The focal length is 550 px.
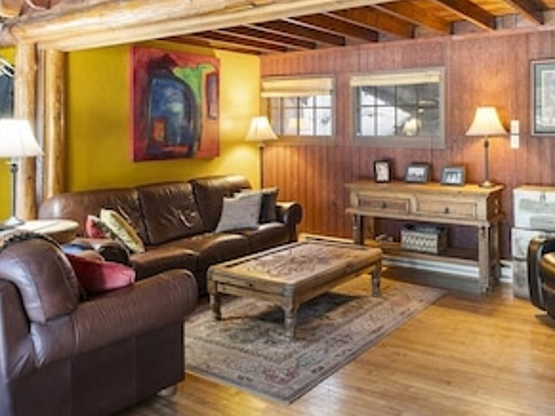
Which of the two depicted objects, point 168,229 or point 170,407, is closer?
point 170,407

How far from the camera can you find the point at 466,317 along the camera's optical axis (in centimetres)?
406

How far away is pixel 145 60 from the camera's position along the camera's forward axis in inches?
212

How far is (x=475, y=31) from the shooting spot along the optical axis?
190 inches

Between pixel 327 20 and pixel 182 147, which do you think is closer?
pixel 327 20

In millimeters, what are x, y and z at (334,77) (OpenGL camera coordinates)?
(639, 1444, -5949)

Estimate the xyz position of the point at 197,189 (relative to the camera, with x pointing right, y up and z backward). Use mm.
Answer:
(-745, 200, -5532)

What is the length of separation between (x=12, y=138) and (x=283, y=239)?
2.47 m

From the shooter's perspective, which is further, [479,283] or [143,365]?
[479,283]

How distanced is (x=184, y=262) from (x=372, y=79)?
8.77ft

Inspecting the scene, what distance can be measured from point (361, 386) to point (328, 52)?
3.91 m

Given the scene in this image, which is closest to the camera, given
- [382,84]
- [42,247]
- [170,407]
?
[42,247]

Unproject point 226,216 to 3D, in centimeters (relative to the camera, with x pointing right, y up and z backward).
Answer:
(-45, -6, -535)

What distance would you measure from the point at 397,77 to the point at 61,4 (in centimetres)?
309

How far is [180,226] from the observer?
524cm

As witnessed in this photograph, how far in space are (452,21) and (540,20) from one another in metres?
0.82

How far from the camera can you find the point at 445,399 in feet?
9.60

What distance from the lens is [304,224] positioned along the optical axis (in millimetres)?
6530

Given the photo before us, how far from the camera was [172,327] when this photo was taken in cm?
305

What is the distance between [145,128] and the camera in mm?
5518

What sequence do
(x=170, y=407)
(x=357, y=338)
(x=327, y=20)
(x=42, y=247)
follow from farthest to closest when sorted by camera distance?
(x=327, y=20)
(x=357, y=338)
(x=170, y=407)
(x=42, y=247)

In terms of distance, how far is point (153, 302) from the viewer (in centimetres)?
288

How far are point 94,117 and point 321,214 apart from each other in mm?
2589
